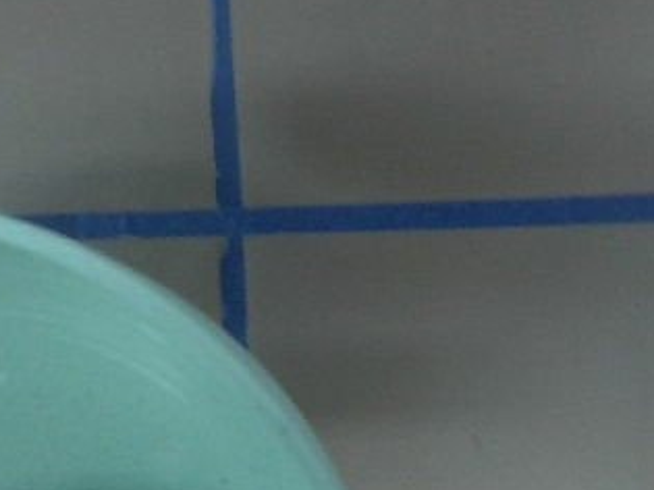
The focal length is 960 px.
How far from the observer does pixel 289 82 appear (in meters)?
0.355

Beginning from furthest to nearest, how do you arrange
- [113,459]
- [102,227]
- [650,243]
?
[102,227] → [650,243] → [113,459]

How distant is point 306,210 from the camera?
1.170 ft

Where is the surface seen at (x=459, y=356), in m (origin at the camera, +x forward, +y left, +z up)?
(0.353, -0.049, -0.041)

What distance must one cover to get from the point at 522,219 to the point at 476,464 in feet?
0.302

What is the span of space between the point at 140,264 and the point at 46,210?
0.138 feet

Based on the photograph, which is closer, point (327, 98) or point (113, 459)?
point (113, 459)

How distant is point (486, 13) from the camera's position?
346mm

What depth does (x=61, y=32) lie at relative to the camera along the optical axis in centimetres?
36.4

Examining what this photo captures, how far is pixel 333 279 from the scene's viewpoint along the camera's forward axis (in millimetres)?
357

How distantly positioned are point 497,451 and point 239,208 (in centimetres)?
13.1

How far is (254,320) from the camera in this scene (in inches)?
14.22

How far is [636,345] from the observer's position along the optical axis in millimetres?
345

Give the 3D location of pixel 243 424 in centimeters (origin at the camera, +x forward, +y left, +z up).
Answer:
(17.4, 1.5, -3.3)

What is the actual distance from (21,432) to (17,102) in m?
0.218

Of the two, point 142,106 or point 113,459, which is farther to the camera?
point 142,106

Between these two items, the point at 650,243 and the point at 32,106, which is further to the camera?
the point at 32,106

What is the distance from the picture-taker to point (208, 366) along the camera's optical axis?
0.173 meters

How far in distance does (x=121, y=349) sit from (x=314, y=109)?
0.646 feet

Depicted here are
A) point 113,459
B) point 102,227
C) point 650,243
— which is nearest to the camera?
point 113,459

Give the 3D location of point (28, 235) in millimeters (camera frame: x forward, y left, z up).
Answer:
(148, 46, 1)

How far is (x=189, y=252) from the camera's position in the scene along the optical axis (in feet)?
1.190

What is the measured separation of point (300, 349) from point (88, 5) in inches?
5.93
